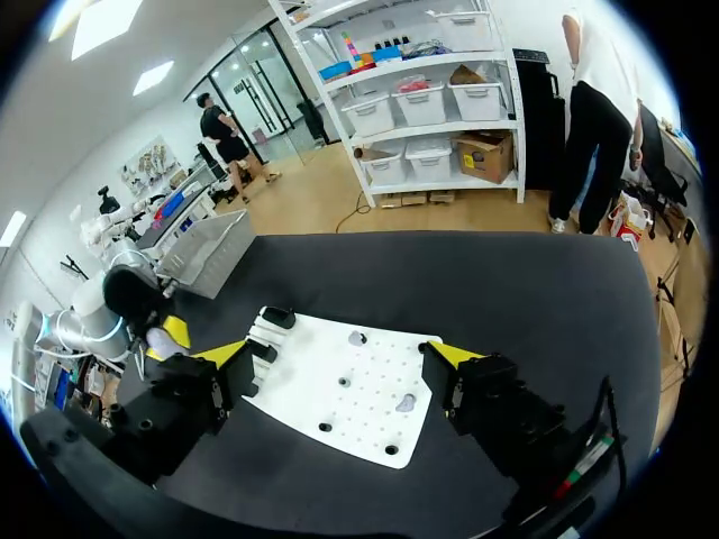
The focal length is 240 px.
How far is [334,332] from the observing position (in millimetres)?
311

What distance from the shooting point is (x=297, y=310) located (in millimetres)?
374

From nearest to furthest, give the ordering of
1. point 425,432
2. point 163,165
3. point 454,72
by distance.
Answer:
point 425,432 < point 454,72 < point 163,165

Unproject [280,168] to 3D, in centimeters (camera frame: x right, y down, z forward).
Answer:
(-105.2, -150.0, 353.3)

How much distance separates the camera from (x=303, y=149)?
350.8 cm

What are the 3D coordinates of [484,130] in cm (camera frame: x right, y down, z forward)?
(87.5, -82.6, 114.0)

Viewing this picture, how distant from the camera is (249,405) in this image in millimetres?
277

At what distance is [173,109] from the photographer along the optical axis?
3.010m

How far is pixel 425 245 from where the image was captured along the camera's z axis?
0.362 metres

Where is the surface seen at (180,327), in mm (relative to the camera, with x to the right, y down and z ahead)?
(-196, 78, 224)

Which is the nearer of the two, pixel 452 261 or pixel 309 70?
pixel 452 261

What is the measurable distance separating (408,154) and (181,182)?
4.345 metres

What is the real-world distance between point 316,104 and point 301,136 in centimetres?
58.4

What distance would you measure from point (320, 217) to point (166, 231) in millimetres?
1277

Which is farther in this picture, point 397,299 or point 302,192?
point 302,192

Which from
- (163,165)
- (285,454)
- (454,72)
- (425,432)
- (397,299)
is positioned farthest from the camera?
(163,165)

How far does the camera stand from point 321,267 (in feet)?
1.381

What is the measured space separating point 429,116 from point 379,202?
849mm

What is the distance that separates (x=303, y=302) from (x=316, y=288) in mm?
32

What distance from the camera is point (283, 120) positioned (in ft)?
10.046

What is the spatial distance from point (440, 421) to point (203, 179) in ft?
15.760

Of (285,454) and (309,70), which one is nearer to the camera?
(285,454)

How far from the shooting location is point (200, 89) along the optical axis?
9.679ft
